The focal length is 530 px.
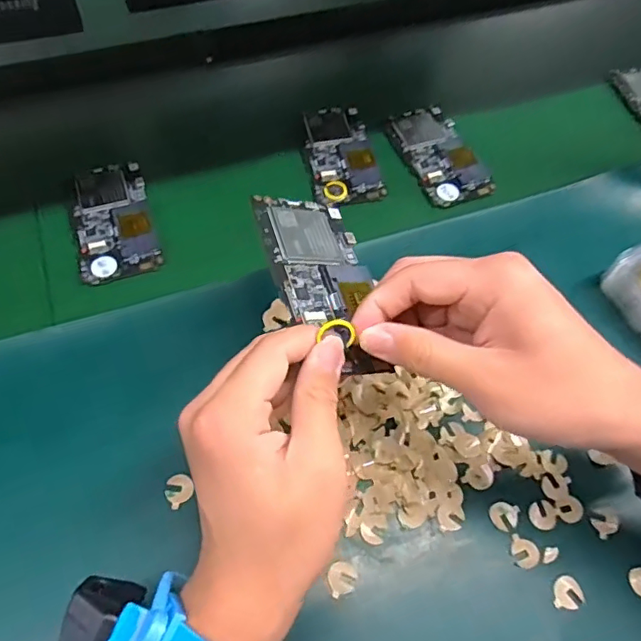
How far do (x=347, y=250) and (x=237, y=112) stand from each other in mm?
470

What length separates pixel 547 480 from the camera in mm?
357

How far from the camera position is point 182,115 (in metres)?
0.70

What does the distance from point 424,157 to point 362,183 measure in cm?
7.2

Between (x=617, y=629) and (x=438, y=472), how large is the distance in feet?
0.44

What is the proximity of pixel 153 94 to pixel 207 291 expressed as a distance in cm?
37.9

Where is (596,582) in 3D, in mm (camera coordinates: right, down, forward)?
(170, 161, 329)

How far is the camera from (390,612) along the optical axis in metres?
0.32

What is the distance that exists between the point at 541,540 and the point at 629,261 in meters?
0.22

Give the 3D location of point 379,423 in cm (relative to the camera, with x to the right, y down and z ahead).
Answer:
(4.1, 7.1, 36.9)

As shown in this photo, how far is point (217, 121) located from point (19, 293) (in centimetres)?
39.8

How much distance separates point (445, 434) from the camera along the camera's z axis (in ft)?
1.21

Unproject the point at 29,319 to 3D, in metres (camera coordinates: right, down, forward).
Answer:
(-0.226, -0.001, 0.414)

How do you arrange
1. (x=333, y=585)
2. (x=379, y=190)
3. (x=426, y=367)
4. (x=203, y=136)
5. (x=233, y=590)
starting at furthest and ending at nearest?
1. (x=203, y=136)
2. (x=379, y=190)
3. (x=333, y=585)
4. (x=426, y=367)
5. (x=233, y=590)

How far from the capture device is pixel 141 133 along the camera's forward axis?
68.1 centimetres

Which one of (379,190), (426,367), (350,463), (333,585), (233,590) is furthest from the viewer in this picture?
(379,190)

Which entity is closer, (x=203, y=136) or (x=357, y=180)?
(x=357, y=180)

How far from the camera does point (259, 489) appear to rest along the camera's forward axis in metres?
0.22

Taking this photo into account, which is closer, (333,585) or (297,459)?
(297,459)

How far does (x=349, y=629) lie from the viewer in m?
0.31

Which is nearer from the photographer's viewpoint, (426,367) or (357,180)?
(426,367)

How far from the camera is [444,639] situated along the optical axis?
313 mm

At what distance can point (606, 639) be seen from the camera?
12.35 inches
